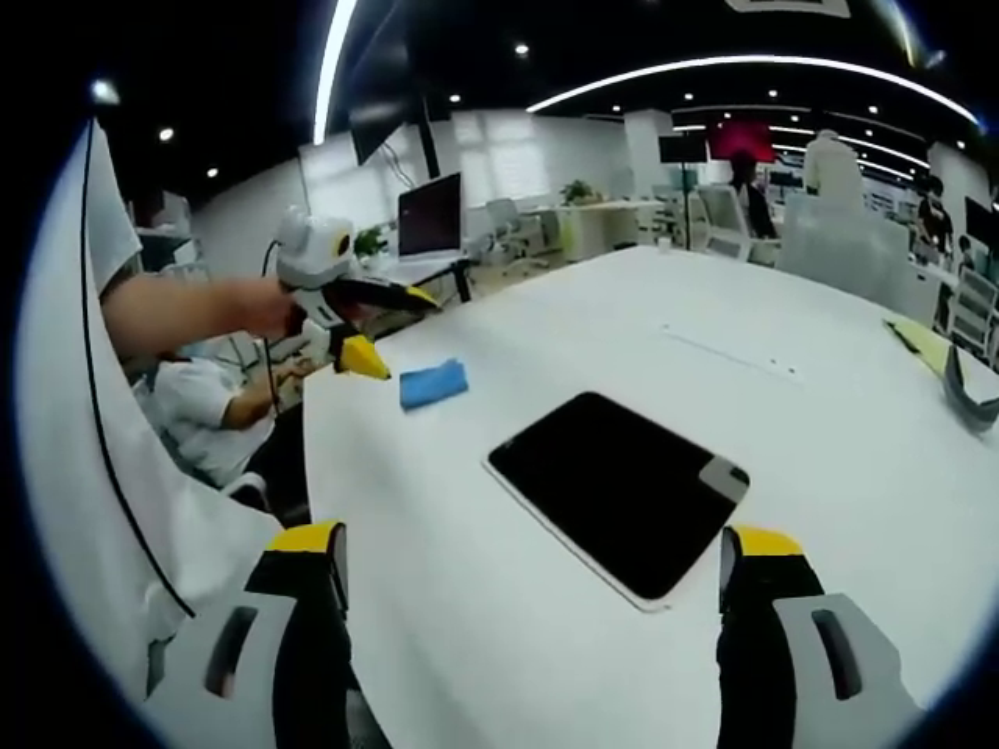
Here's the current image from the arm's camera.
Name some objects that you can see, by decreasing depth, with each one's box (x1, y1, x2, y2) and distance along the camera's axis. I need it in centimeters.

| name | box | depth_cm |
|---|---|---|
| white office chair | [485, 198, 549, 275] | 421.4 |
| green potted plant | [560, 179, 599, 206] | 388.8 |
| black computer monitor | [659, 133, 707, 164] | 269.3 |
| green potted plant | [354, 226, 387, 259] | 247.1 |
| white office chair | [696, 184, 752, 262] | 163.5 |
| black computer monitor | [398, 173, 462, 256] | 84.2 |
| blue cloth | [400, 359, 468, 410] | 48.3 |
| black tablet | [487, 392, 749, 610] | 25.8 |

